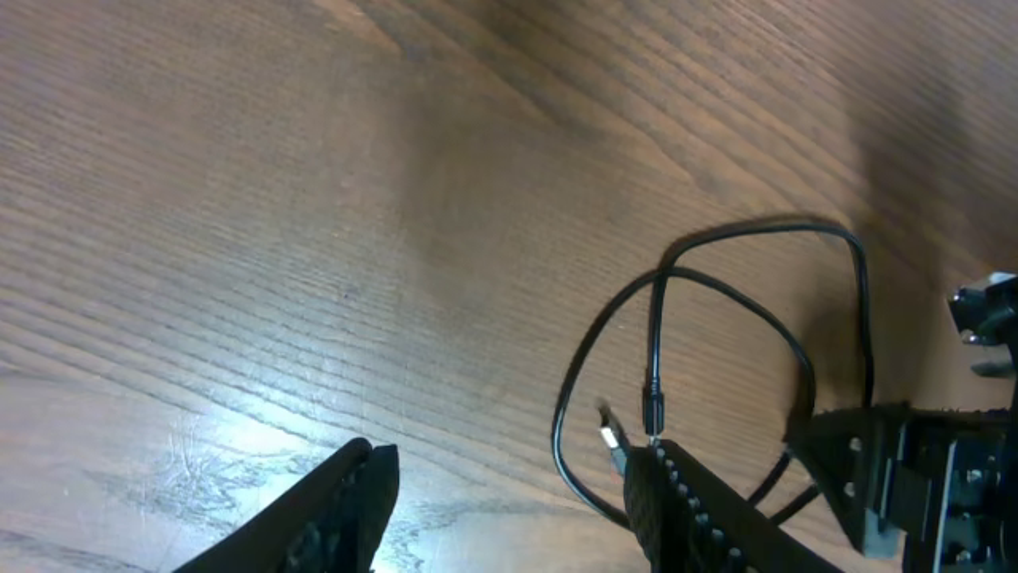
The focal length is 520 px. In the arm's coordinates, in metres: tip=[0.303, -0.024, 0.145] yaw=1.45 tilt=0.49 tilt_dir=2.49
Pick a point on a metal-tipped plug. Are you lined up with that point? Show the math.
Metal-tipped plug: pixel (613, 435)
Where the gripper would land: (425, 344)
Offset right in the picture ~ 0.099 m
Offset up in the picture ~ -0.051 m
Picture right, in the arm's axes = (cos(yaw), sin(yaw)) = (cos(1.45), sin(1.45)) = (0.121, 0.993)
Picture up, in the arm's axes = (-sin(yaw), cos(yaw)) = (-0.993, 0.121)
Move = offset right * picture right + offset up * picture up = 0.099 * (0.121, 0.993) + (-0.051) * (-0.993, 0.121) = (0.063, 0.092) m
Target = tip + move = (0.303, -0.024) + (0.063, 0.092) = (0.366, 0.068) m
Distance to move = sqrt(0.063**2 + 0.092**2) = 0.112 m
Lined up (within 0.02 m)? 0.112 >= 0.02, so no
